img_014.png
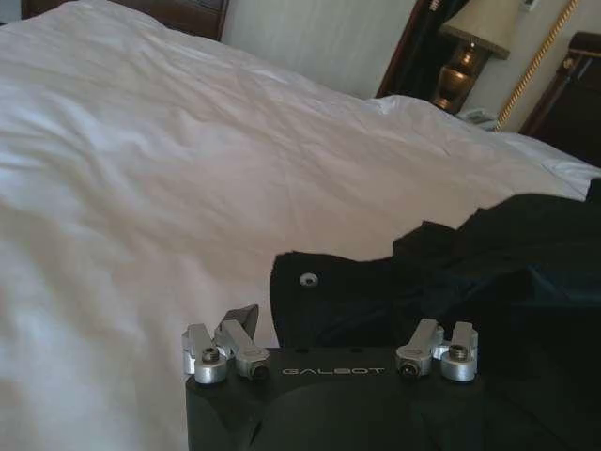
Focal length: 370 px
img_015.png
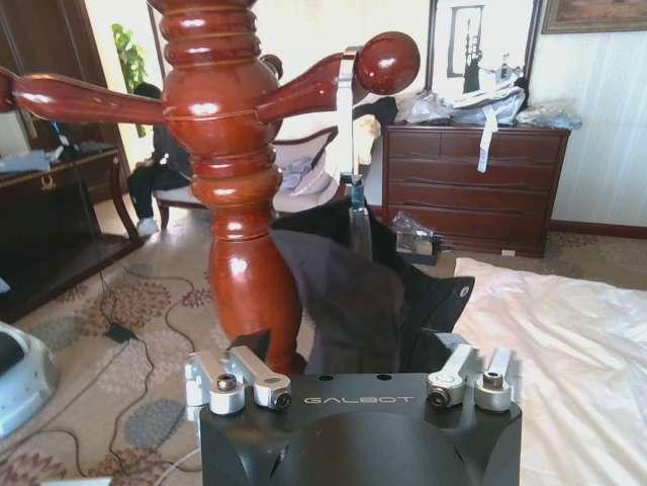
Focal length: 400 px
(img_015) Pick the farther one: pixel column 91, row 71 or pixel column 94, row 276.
pixel column 91, row 71
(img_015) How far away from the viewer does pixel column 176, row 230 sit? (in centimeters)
about 351.9cm
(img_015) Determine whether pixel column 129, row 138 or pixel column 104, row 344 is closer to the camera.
pixel column 104, row 344
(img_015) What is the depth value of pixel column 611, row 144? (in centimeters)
about 282.3cm
